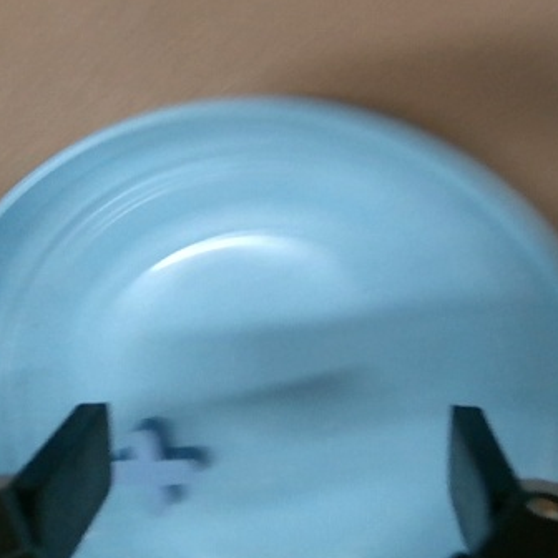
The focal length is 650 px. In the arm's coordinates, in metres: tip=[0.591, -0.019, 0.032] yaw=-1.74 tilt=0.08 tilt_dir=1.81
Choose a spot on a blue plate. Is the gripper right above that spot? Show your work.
Blue plate: pixel (283, 266)
Spot straight below the gripper: (293, 394)
Error right in the image ≈ -0.002 m
Error up in the image ≈ 0.040 m
Image right, in the arm's axes = (cos(yaw), sin(yaw)) = (cos(-1.74), sin(-1.74)) = (-0.168, -0.986)
Image up, in the arm's axes = (-sin(yaw), cos(yaw)) = (0.986, -0.168)
Move = error right × image right + error up × image up = -0.002 × (-0.168, -0.986) + 0.040 × (0.986, -0.168) = (0.040, -0.005) m
Goal = tip + move = (0.591, -0.019) + (0.040, -0.005) = (0.631, -0.024) m
Length of the move = √(0.040² + (-0.005)²) = 0.040 m
Lined up (within 0.02 m)? 0.040 ≥ 0.02, so no
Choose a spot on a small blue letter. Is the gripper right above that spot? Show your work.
Small blue letter: pixel (161, 462)
Spot straight below the gripper: (293, 394)
Error right in the image ≈ -0.040 m
Error up in the image ≈ -0.019 m
Image right, in the arm's axes = (cos(yaw), sin(yaw)) = (cos(-1.74), sin(-1.74)) = (-0.168, -0.986)
Image up, in the arm's axes = (-sin(yaw), cos(yaw)) = (0.986, -0.168)
Move = error right × image right + error up × image up = -0.040 × (-0.168, -0.986) + (-0.019) × (0.986, -0.168) = (-0.012, 0.043) m
Goal = tip + move = (0.591, -0.019) + (-0.012, 0.043) = (0.579, 0.024) m
Length of the move = √((-0.012)² + 0.043²) = 0.045 m
Lined up (within 0.02 m)? 0.045 ≥ 0.02, so no
